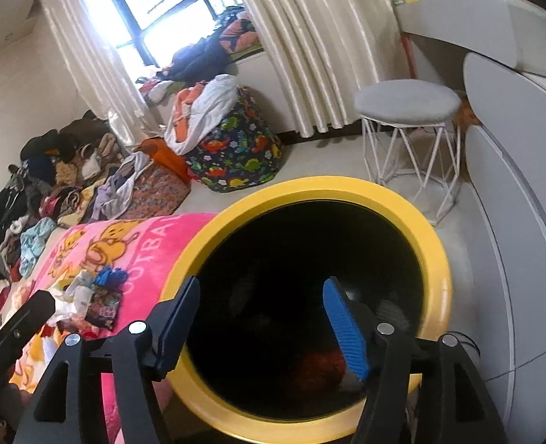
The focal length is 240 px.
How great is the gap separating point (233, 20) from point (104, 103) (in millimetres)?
1220

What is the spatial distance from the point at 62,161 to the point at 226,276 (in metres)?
1.755

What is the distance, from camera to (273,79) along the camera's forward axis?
1.176 meters

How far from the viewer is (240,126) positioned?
1080 millimetres

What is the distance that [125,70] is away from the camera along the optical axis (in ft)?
3.986

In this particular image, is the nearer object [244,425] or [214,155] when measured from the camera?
[244,425]

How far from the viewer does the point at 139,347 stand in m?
0.062

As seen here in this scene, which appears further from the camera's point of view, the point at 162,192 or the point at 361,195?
the point at 162,192

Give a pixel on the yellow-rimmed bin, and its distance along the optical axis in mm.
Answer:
(433, 246), 159 mm

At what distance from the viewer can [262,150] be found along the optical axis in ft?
3.959

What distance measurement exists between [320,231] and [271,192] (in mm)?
77

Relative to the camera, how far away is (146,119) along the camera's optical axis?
4.865 ft

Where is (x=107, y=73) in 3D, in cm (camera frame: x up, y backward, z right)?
(108.0, -114.0, -118.0)

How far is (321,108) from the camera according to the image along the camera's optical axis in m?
1.130

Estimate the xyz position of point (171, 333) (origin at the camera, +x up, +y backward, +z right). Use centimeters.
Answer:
(-4.2, -7.6, -3.7)

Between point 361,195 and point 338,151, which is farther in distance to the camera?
point 338,151

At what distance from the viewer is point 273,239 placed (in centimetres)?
30.3

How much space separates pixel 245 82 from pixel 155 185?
84.8 centimetres
